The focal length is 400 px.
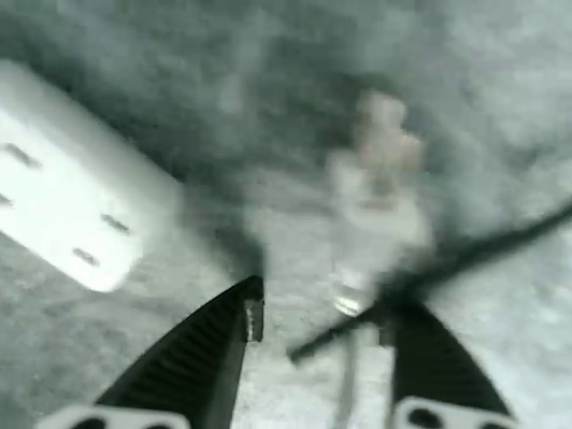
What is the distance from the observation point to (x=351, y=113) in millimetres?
87

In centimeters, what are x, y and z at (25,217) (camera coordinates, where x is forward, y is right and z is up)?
(10.0, -6.7, -0.1)

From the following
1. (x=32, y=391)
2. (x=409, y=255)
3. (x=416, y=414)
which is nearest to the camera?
(x=416, y=414)

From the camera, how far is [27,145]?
0.09 m

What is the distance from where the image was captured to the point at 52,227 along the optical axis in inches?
3.96

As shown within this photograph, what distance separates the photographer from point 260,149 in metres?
0.09

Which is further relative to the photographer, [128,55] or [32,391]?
[32,391]

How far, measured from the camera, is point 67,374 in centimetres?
12.4

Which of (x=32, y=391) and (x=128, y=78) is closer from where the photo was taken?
(x=128, y=78)

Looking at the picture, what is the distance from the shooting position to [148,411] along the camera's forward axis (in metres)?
0.08

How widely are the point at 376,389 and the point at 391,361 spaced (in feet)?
0.04

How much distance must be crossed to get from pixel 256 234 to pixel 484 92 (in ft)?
0.20

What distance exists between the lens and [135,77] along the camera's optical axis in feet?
0.28

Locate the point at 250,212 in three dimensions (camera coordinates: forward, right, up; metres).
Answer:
(0.098, -0.011, 0.001)

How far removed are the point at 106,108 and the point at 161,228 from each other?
30 millimetres

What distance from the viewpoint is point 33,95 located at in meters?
0.09

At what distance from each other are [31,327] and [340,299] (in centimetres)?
9.0
